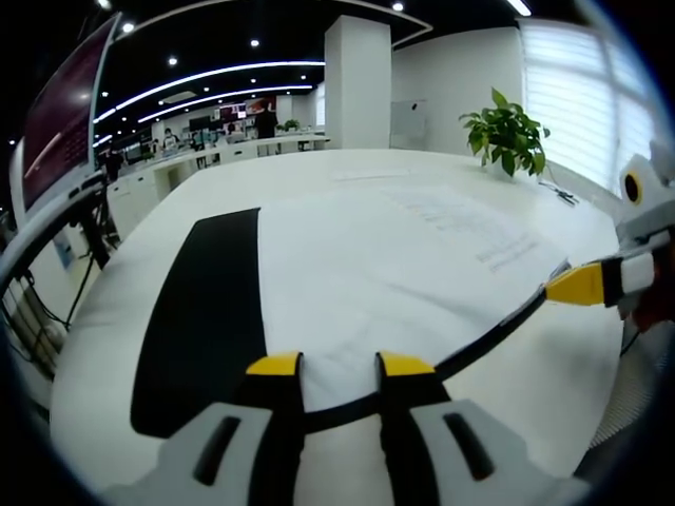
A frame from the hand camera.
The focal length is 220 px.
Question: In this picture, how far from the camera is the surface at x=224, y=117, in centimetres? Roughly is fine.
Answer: Estimated at 364 cm.

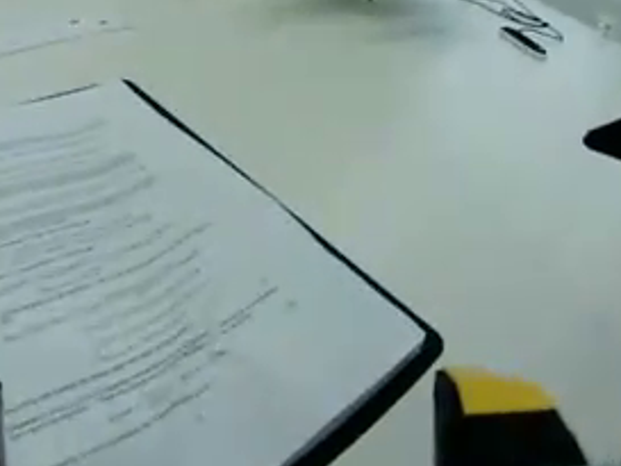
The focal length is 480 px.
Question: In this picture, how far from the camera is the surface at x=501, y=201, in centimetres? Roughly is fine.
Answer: Estimated at 36 cm.

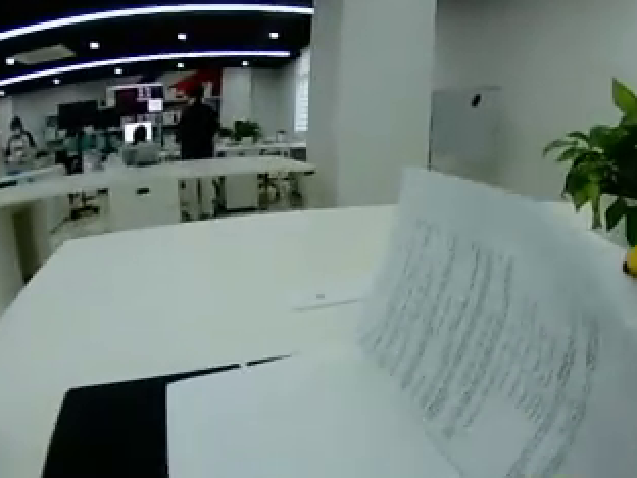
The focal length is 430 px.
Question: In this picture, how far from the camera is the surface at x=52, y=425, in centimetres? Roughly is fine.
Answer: Estimated at 30 cm.

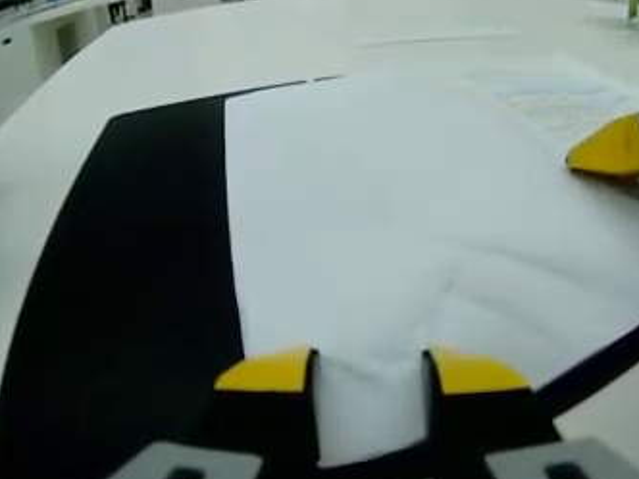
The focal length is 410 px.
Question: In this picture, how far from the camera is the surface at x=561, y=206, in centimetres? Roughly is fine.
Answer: Estimated at 17 cm.

